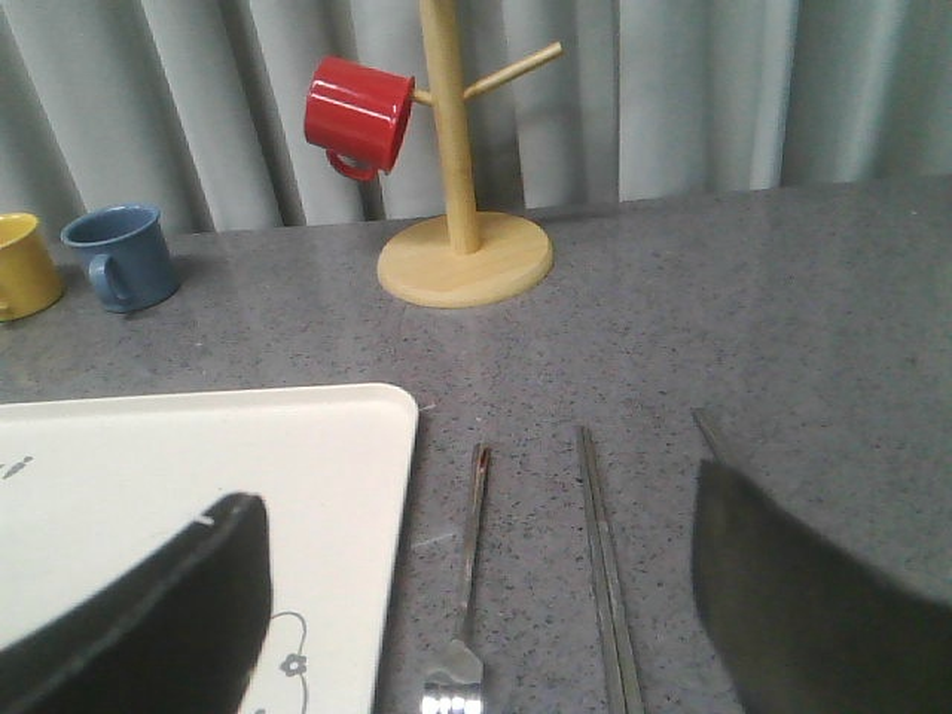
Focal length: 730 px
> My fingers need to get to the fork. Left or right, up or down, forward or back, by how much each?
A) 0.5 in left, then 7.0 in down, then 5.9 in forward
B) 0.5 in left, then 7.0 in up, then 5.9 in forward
A
